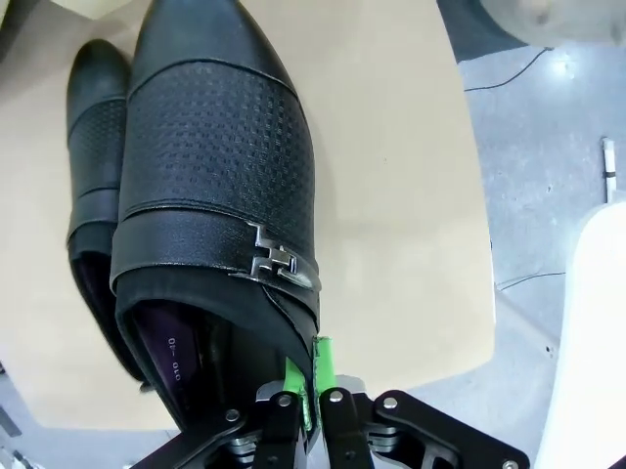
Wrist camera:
Operator: Depth of point (158, 258) from the viewer, in inches?
Robot: Looks like 3.9 inches.
Operator: is point (161, 256) more distant from the lens than point (460, 256)
True or false?
Robot: false
Operator: What distance is point (255, 289) from the camera at, in inches?
Robot: Estimated at 4.1 inches.
Operator: distance camera point (516, 199)
Measure in inches.
Robot: Looks like 40.5 inches.
